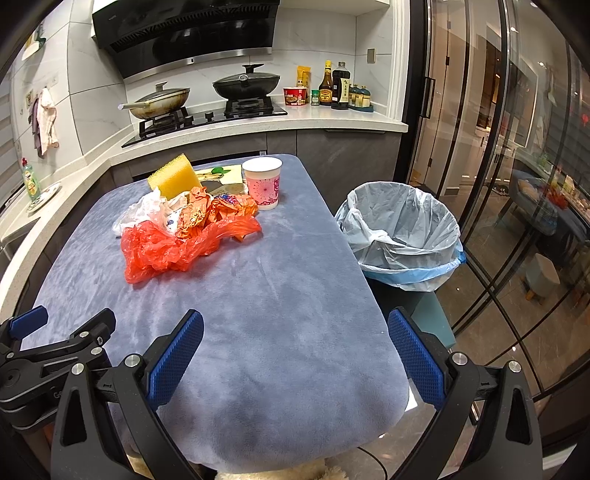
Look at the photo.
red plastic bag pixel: 166,246
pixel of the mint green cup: not in this picture
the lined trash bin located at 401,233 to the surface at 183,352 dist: 0.578 m
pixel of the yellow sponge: 173,177
